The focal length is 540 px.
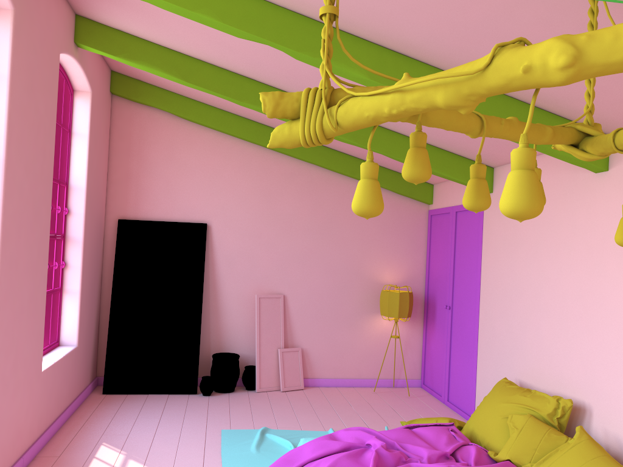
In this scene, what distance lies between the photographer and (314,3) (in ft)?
11.9

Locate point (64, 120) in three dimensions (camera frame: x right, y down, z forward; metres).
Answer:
(-2.69, -1.30, 5.88)

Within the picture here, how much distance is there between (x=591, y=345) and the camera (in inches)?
170

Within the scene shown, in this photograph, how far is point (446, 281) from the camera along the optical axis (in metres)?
7.18

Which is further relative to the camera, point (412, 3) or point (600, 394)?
point (600, 394)

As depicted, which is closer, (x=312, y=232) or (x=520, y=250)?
(x=520, y=250)

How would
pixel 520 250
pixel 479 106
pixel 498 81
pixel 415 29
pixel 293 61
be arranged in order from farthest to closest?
pixel 520 250 > pixel 293 61 > pixel 479 106 > pixel 415 29 > pixel 498 81

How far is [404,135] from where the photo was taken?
5864mm

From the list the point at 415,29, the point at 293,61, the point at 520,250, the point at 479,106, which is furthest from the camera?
the point at 520,250

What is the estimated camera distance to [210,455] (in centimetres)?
493

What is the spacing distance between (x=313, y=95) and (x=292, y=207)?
18.9 ft

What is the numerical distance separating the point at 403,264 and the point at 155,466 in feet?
14.6

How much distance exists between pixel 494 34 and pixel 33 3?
344cm

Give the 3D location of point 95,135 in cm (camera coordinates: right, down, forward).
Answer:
(-255, -124, 639)

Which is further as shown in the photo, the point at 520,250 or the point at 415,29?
the point at 520,250

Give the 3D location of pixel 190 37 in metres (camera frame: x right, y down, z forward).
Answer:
(-1.11, -1.86, 4.96)

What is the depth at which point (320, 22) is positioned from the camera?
3855mm

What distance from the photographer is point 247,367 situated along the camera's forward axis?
732cm

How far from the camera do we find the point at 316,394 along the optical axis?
7.14 meters

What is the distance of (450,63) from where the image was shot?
3867mm

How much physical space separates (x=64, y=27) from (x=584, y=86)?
4439 millimetres

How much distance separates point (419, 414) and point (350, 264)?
2.24 metres

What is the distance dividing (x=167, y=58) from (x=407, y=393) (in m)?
5.24
